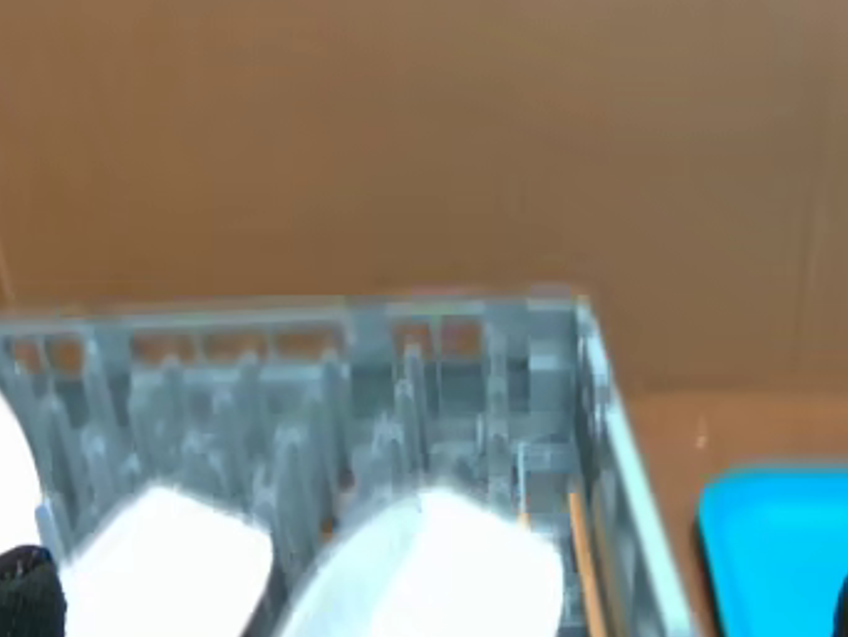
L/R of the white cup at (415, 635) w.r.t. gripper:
left
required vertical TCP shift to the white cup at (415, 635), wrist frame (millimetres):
down by 124
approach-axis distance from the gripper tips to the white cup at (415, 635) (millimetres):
104
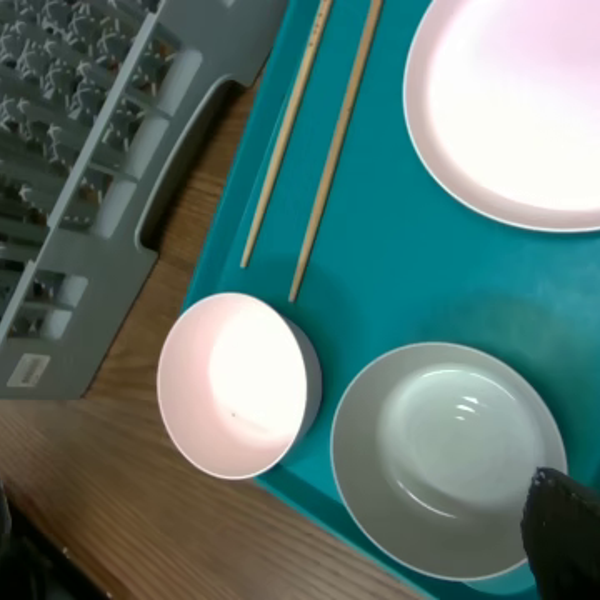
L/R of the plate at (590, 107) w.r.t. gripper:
right
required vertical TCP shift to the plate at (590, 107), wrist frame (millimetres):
up by 44
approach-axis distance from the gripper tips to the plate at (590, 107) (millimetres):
244
